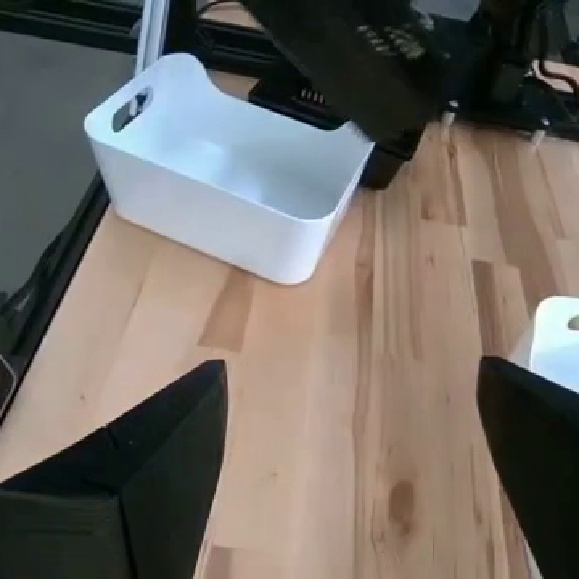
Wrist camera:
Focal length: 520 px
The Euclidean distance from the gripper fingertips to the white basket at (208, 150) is 0.409m.
